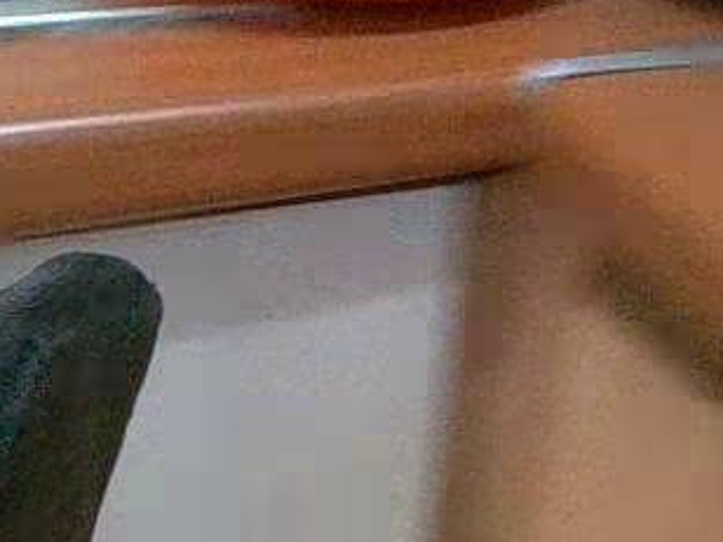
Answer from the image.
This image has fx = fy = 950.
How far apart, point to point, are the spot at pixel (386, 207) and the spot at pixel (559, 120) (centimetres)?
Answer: 7 centimetres
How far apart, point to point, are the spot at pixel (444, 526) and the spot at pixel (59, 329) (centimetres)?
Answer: 41 centimetres
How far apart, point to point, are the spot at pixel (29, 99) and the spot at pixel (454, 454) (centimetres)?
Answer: 25 centimetres
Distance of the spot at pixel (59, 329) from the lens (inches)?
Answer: 3 inches
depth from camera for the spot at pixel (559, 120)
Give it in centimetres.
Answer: 31 centimetres
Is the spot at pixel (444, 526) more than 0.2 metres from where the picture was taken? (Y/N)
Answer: Y
